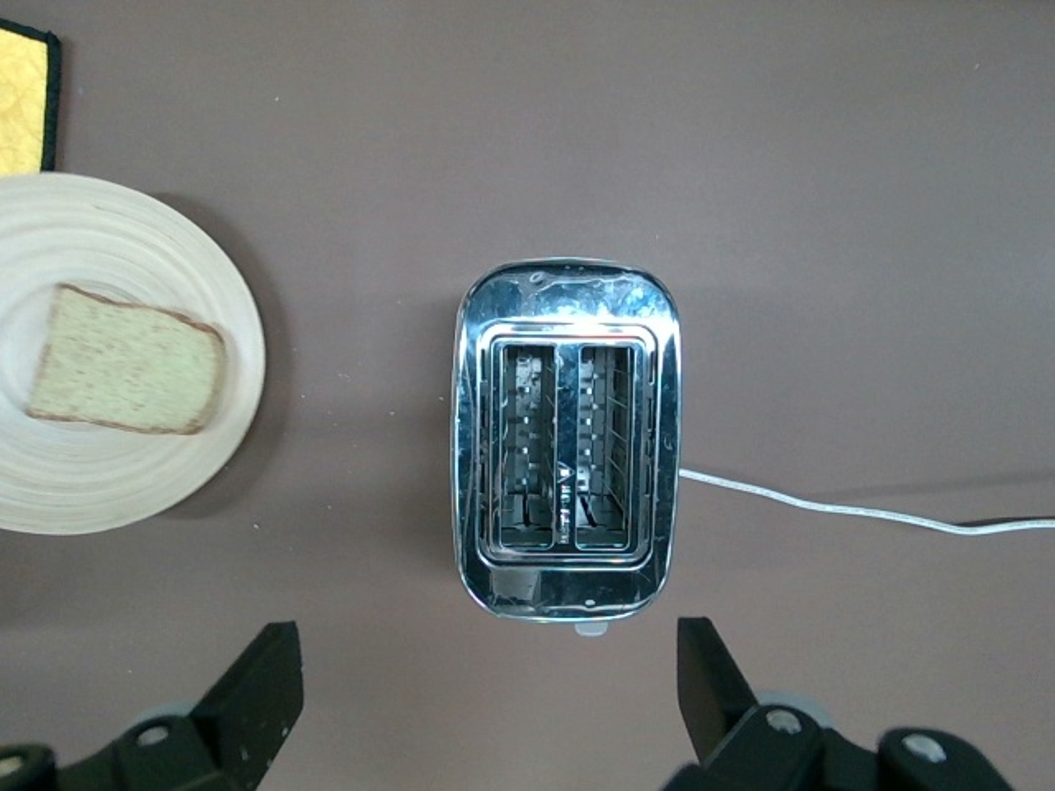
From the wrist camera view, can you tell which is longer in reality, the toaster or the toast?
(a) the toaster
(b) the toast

(a)

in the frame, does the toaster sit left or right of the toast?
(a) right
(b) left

(a)

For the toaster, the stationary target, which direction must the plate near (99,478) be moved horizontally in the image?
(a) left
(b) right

(b)

